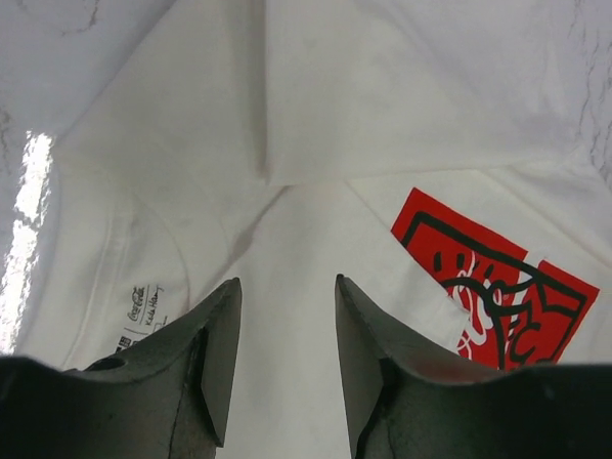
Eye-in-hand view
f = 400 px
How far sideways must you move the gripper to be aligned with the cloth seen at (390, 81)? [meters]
Probably 0.055 m to the right.
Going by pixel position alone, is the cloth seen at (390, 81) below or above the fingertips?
In the image, the cloth seen at (390, 81) is above the fingertips.
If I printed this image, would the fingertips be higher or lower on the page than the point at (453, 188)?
The fingertips are lower in the image.
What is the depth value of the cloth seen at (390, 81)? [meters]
It's 0.211 m away.
